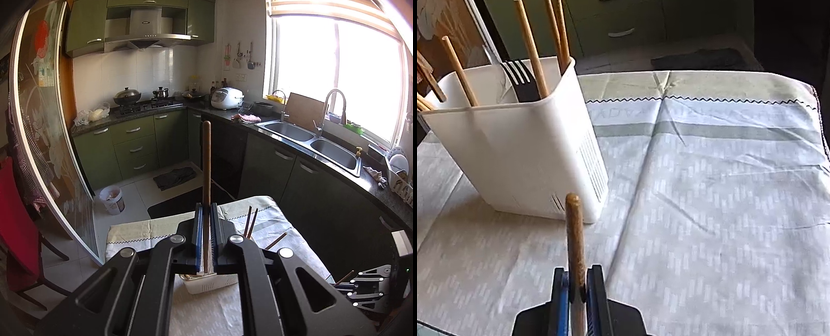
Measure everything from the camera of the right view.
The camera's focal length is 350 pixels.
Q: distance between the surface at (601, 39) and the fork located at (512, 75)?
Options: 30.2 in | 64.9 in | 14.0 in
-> 64.9 in
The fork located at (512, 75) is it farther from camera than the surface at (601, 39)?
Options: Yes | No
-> No
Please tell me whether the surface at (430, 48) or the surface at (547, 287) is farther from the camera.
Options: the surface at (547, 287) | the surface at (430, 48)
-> the surface at (430, 48)
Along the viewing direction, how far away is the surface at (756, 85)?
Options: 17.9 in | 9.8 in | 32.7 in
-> 17.9 in
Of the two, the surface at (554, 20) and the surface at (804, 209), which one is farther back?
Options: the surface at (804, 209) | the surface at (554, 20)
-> the surface at (804, 209)
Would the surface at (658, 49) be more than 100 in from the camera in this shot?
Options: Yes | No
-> No
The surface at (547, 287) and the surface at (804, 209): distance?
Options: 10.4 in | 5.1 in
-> 10.4 in
